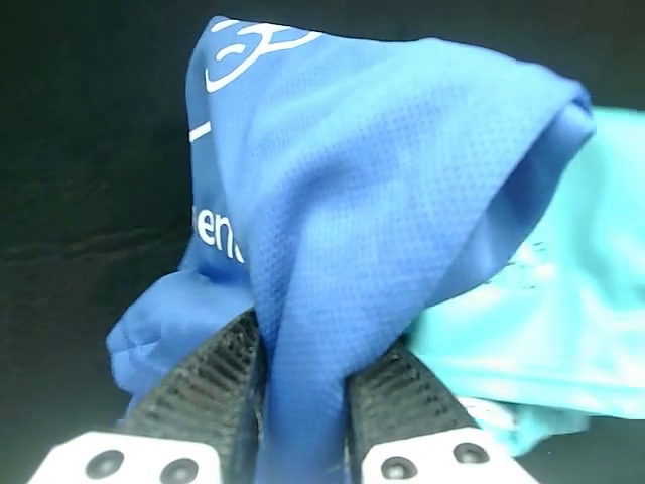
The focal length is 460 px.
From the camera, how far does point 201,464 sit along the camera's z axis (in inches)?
2.85

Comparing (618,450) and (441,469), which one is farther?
(618,450)

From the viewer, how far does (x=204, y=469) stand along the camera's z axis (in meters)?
0.072

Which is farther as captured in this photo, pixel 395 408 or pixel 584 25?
pixel 584 25

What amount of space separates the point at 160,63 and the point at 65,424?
0.640ft

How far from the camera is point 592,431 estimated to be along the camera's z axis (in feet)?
0.830

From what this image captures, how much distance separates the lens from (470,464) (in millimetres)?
75

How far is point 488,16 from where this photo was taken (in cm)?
25.1

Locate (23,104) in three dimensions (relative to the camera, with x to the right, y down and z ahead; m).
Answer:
(-0.152, -0.068, 0.236)

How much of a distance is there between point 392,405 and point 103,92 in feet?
0.731

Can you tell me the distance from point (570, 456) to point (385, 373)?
0.219 m

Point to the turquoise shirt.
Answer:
(544,332)

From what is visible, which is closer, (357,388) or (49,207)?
(357,388)

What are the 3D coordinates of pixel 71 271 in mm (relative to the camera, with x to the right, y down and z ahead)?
(-129, 18, 239)

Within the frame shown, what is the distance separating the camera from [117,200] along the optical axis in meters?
0.240

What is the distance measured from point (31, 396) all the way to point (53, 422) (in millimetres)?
18

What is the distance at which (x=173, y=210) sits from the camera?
0.793 ft

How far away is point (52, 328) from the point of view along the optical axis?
23.9cm
